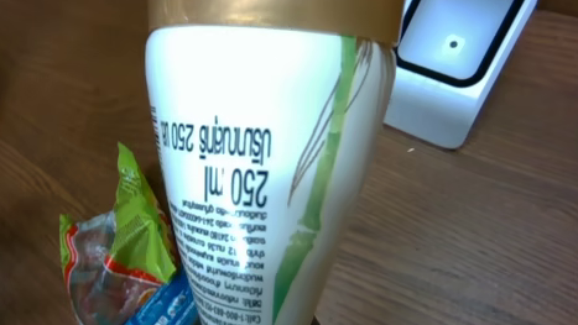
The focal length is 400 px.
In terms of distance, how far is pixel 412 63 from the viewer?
0.323 m

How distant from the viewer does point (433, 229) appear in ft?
1.109

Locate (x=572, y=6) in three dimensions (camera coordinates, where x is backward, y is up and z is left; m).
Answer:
(-0.372, 0.134, -0.243)

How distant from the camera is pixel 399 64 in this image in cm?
32.7

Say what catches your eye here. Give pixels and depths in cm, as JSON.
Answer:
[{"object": "scanner", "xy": [462, 48], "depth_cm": 31.2}, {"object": "tube", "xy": [258, 192], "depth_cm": 5.6}]

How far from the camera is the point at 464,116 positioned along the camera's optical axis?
12.34 inches

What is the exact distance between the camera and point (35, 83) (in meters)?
0.513

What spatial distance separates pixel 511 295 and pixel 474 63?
17.4 centimetres

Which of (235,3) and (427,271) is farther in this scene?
(427,271)

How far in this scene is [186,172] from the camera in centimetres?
5.8

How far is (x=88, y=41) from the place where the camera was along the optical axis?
0.518 metres

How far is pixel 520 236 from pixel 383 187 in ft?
0.358

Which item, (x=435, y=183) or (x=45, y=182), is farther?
(x=45, y=182)

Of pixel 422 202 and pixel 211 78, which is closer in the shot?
pixel 211 78

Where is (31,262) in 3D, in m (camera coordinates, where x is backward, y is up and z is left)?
(-0.413, -0.110, 0.284)

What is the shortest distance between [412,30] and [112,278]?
1.047 ft

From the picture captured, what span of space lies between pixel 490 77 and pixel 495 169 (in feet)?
0.271

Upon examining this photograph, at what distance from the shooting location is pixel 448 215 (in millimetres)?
339
